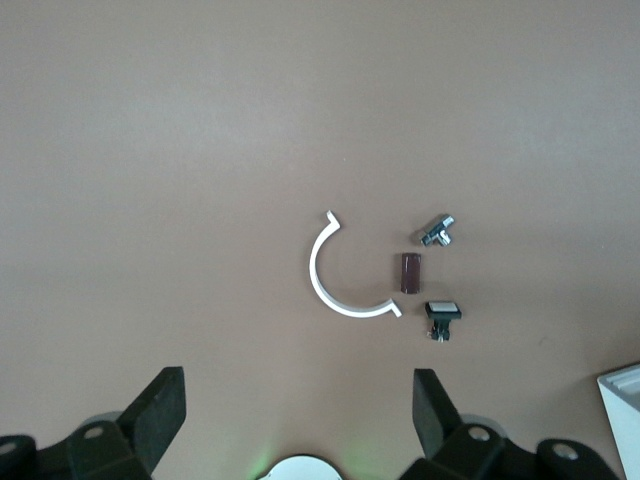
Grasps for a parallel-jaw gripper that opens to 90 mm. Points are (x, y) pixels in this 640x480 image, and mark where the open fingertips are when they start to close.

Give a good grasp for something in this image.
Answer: [[394, 271], [423, 271]]

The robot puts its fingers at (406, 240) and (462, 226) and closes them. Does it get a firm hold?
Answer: Yes

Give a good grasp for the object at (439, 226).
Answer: [[428, 219], [450, 246]]

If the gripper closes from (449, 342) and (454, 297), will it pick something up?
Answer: Yes

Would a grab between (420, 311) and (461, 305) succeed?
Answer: Yes

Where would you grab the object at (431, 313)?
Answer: [[416, 317], [465, 316]]

